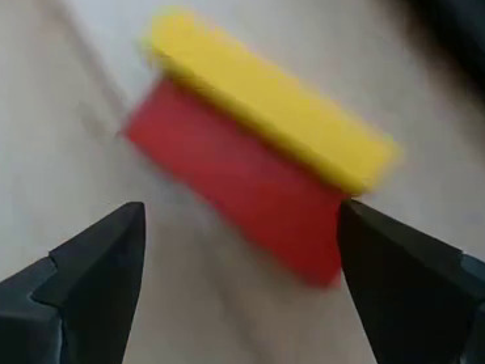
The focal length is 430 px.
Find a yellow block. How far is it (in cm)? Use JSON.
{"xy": [273, 101], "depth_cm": 11.5}
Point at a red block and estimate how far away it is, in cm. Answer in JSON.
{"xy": [232, 178], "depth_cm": 12.3}
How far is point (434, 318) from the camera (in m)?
0.068
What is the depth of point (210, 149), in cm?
12.5
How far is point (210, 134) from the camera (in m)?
0.126
